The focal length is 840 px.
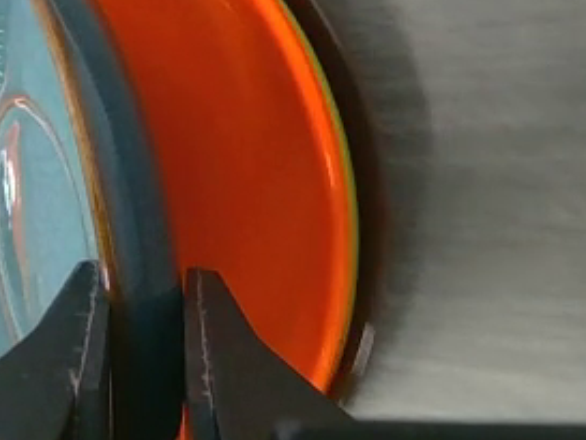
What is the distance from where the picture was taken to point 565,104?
164 millimetres

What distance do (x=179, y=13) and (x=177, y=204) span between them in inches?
1.58

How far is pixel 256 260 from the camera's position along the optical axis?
0.567 ft

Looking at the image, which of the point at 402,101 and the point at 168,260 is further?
the point at 402,101

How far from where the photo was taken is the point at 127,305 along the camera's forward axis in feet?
0.384

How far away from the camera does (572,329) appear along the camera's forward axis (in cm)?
17.2

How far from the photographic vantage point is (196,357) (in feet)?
0.332

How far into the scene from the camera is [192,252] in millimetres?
180

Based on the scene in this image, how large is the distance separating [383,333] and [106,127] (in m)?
0.094

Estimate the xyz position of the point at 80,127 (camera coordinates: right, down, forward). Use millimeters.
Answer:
(-31, -14, 120)

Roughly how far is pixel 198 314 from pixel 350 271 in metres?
0.049

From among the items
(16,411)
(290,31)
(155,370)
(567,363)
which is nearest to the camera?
(16,411)

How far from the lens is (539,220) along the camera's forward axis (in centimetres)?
17.1

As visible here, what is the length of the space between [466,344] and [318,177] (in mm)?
53

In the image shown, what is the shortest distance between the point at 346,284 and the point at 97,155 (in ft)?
0.194

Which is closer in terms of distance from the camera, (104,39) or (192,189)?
(104,39)

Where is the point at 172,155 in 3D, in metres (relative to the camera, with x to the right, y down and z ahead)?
(-0.026, -0.014, 0.177)

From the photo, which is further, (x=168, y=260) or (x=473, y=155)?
(x=473, y=155)

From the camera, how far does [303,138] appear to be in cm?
15.5

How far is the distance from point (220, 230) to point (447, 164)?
4.8 centimetres

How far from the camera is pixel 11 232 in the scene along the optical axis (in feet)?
0.660

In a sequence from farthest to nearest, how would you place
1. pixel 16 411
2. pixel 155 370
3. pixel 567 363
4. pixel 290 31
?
pixel 567 363, pixel 290 31, pixel 155 370, pixel 16 411

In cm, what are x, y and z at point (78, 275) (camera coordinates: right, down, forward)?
(-3.5, 0.9, 13.4)
